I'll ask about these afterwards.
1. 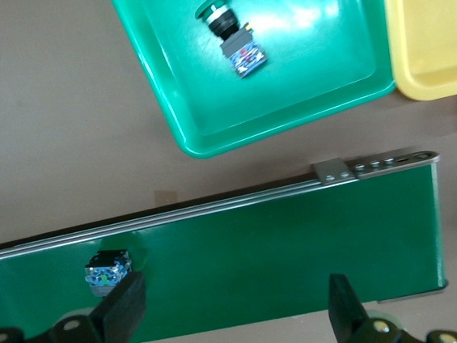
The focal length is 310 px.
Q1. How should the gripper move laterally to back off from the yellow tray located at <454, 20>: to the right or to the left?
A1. left

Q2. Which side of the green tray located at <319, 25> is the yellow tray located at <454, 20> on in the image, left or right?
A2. right

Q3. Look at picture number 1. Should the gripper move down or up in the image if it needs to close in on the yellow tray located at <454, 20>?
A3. up

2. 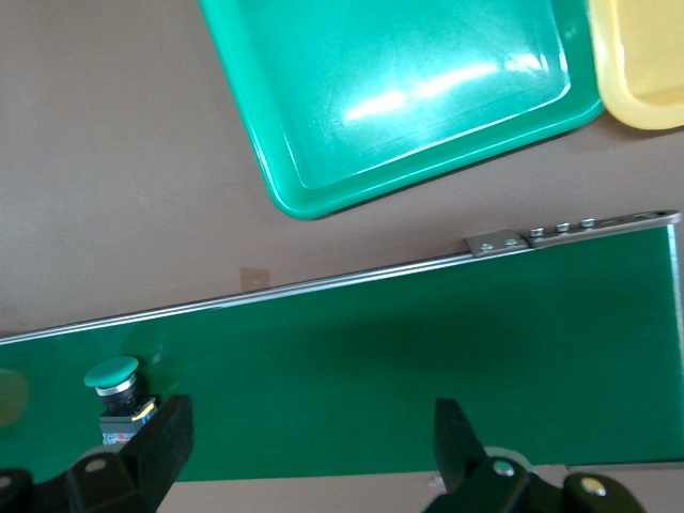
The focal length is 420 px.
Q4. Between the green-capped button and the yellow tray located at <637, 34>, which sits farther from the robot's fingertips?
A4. yellow tray

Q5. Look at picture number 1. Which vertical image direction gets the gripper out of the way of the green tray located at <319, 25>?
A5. down

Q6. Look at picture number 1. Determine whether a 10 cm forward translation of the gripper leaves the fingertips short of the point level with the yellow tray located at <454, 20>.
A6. yep

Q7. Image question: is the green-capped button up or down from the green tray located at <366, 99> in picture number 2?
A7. down

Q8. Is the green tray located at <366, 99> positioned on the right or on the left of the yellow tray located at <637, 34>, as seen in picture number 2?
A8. left

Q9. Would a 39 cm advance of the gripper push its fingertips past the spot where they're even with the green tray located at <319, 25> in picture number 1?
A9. yep

